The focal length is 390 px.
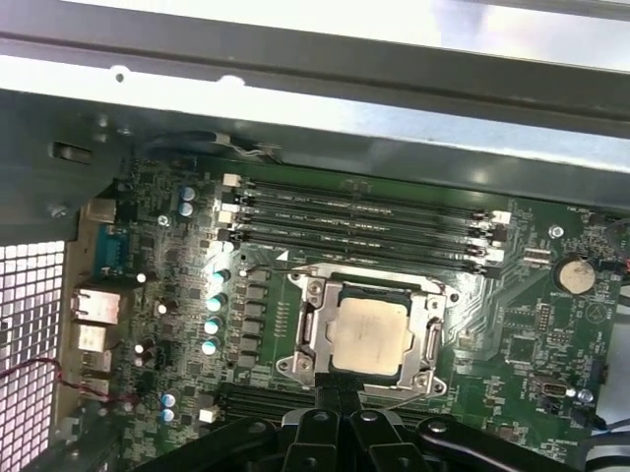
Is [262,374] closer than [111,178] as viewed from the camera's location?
No

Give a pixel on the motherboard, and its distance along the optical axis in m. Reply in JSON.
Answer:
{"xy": [512, 325], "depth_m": 0.233}

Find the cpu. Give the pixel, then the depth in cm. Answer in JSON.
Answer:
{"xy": [366, 333], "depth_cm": 22.8}

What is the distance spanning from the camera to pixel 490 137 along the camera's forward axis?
0.259 ft

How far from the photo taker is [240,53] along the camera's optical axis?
0.256 ft

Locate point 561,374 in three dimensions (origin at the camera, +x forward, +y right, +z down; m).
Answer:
(0.235, 0.150, 0.081)

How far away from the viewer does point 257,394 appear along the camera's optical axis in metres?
0.24

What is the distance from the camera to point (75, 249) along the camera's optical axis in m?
0.21

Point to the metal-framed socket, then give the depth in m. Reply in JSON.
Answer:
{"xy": [312, 335], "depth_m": 0.230}

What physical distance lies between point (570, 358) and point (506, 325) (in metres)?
0.04

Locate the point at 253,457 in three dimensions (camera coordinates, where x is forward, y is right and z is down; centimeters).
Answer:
(10.3, -1.6, 5.8)

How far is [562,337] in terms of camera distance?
23.3 cm

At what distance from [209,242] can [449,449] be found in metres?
0.17

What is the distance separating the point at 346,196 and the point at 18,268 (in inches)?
6.52

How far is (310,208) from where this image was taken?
0.23 metres

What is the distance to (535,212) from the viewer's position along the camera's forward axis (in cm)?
22.8

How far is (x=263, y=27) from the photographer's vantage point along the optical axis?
7.7cm

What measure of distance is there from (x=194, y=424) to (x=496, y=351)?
0.19 metres

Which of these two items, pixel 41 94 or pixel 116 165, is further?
pixel 116 165

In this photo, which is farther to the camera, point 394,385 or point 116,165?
point 394,385
